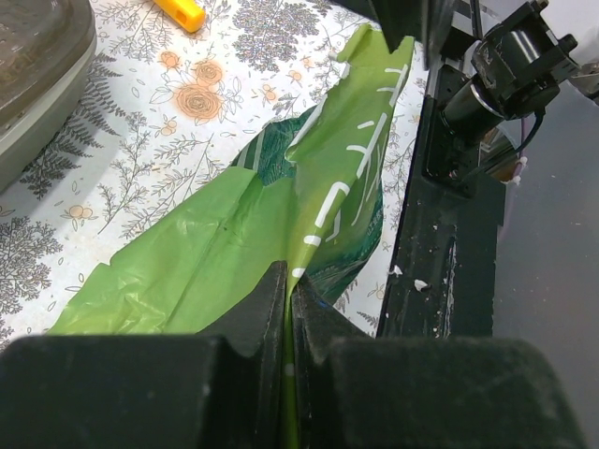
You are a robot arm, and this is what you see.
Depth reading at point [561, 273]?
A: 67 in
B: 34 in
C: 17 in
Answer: C
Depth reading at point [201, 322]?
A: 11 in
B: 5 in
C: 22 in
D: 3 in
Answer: B
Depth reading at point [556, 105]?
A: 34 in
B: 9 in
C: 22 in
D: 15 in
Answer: C
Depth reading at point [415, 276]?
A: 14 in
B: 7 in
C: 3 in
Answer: A
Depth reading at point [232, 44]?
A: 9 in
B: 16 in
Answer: B
